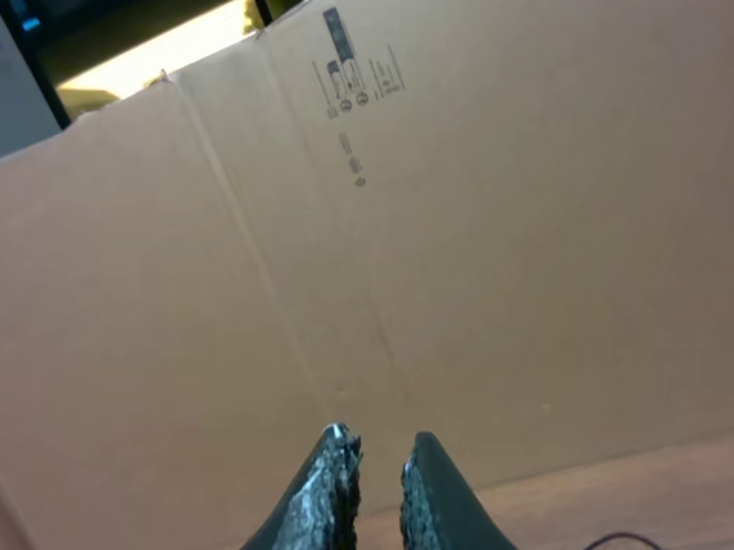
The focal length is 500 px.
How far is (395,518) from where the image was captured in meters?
0.81

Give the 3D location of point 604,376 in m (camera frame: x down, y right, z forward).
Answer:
(0.148, 0.346, 0.703)

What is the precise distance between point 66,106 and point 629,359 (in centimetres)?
299.1

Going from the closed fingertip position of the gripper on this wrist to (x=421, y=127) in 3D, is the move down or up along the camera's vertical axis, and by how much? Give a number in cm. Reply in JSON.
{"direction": "up", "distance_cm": 23.0}

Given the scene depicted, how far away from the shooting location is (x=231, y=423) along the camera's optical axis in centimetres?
84.1

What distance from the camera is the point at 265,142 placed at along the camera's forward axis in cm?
70.1

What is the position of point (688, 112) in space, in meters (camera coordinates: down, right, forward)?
(-0.201, 0.397, 0.588)

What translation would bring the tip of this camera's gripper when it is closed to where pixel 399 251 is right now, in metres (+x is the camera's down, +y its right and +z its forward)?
(-0.068, 0.044, 0.612)

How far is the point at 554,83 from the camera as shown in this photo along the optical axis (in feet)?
1.99

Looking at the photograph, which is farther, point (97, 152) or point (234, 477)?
point (234, 477)

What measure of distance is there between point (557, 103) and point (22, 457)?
109.2cm

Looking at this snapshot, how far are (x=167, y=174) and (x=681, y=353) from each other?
2.566 ft

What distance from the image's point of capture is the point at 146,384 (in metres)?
0.85

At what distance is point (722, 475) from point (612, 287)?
284 millimetres

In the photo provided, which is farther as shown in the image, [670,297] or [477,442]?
[477,442]

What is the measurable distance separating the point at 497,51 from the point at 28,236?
2.515 feet

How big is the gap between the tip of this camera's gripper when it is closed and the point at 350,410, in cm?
72.2

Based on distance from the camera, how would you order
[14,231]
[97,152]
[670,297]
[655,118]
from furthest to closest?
[14,231] > [97,152] > [670,297] > [655,118]

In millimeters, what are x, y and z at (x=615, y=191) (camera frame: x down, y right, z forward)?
(-109, 325, 631)

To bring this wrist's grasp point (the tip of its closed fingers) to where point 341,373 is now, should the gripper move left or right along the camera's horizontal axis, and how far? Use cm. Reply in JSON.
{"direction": "left", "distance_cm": 4.2}

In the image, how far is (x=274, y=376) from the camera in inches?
31.55

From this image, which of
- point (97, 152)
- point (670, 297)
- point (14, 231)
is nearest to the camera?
point (670, 297)

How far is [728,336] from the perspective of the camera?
2.154 ft

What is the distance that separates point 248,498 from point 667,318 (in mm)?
737

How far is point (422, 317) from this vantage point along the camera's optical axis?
28.65 inches

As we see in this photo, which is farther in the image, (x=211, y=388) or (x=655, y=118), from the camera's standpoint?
(x=211, y=388)

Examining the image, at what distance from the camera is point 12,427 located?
3.043 feet
